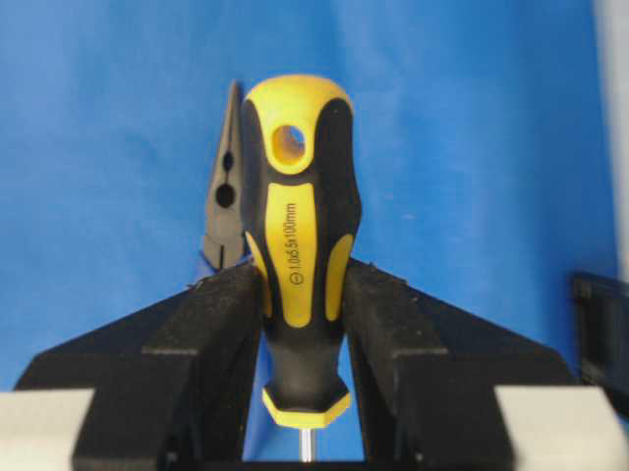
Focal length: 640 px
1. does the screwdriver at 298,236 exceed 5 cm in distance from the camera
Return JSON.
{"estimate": true}
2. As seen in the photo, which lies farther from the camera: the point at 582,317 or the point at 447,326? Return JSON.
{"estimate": "point at 582,317"}
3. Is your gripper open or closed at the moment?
Closed on a handle
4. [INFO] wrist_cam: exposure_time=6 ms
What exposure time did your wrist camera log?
6 ms
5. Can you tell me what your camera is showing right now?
A yellow and black screwdriver is between two black gripper fingers, with a pair of pliers behind it on a blue surface.
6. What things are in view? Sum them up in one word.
Tools
